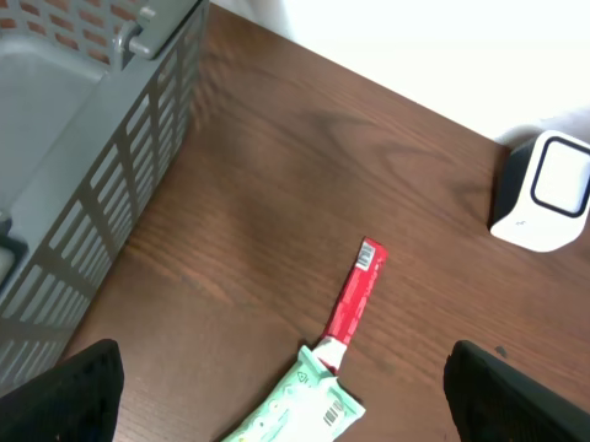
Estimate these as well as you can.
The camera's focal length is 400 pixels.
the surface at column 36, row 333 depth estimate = 22.7 cm
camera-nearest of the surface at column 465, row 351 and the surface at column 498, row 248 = the surface at column 465, row 351
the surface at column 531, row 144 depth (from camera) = 48.2 cm
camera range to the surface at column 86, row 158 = 14.5 cm
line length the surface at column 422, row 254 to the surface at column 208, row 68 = 35.0 cm
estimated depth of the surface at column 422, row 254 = 48.0 cm
